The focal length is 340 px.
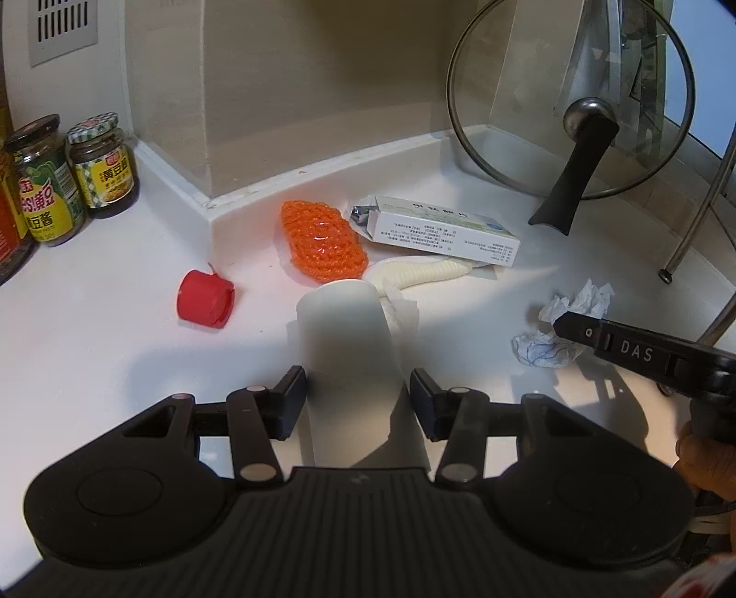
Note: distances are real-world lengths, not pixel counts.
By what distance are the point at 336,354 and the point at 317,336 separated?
1.5 cm

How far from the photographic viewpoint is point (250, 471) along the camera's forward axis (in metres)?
0.06

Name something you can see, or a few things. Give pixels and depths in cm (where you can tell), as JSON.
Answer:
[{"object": "white paper cup", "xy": [346, 331], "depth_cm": 15.7}, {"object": "red bottle cap", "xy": [206, 299], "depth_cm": 19.5}, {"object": "white wrapper", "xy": [419, 274], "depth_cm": 26.2}, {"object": "white counter", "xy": [115, 350], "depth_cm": 18.7}, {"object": "medicine box", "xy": [442, 230], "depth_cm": 25.5}, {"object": "orange mesh net", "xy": [322, 239]}]

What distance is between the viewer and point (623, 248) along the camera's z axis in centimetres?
38.4

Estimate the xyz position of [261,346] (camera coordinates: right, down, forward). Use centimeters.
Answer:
(-6.1, 3.3, 20.9)

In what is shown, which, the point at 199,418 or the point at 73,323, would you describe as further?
the point at 73,323

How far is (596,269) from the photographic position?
32.9cm

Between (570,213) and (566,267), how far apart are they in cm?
7.9

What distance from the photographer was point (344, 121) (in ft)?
0.86

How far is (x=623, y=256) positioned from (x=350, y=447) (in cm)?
45.5

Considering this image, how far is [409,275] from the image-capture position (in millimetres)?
258

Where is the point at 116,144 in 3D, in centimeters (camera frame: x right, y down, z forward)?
(-23.7, -14.6, 25.2)

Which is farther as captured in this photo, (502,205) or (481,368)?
(502,205)

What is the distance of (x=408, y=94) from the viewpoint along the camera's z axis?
0.987 feet

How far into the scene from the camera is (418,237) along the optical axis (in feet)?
0.84

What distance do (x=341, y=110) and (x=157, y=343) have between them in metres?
0.22

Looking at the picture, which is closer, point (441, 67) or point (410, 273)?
point (410, 273)

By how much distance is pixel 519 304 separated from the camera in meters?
0.27
